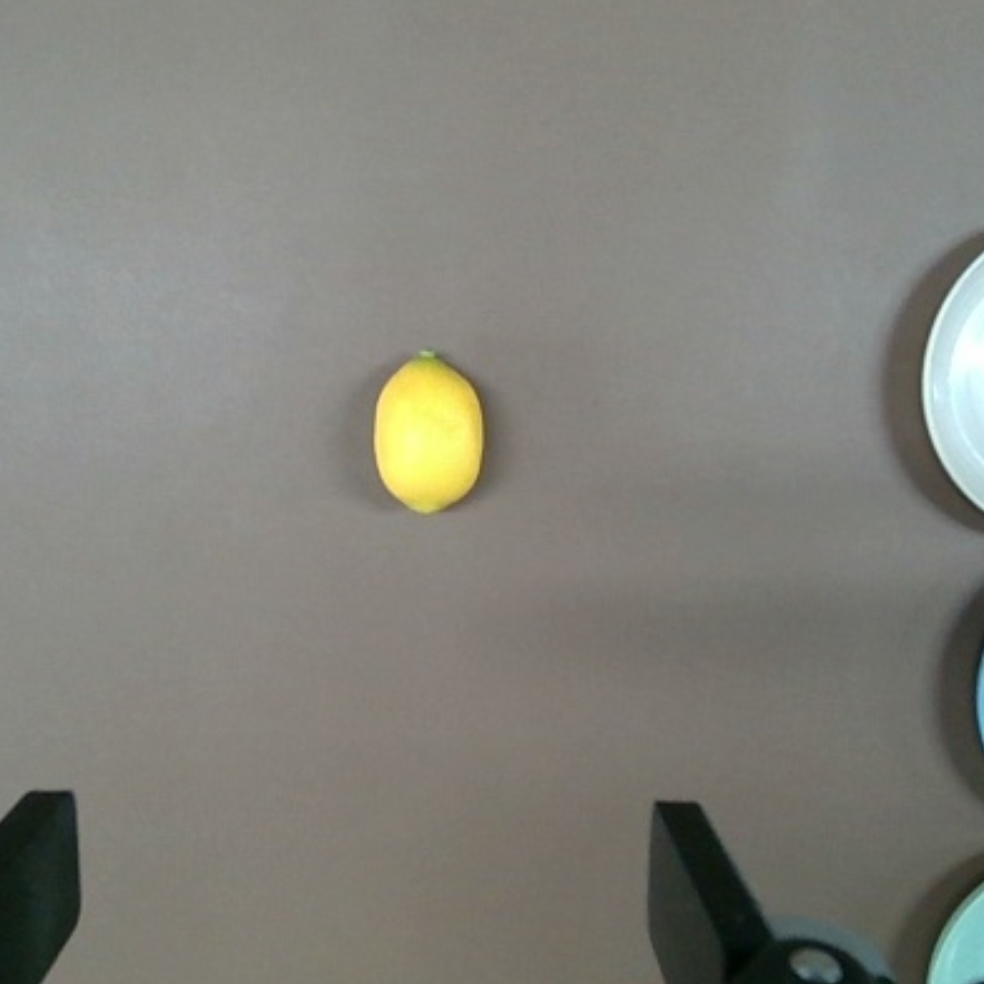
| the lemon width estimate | 0.060 m. |
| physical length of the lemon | 0.090 m. |
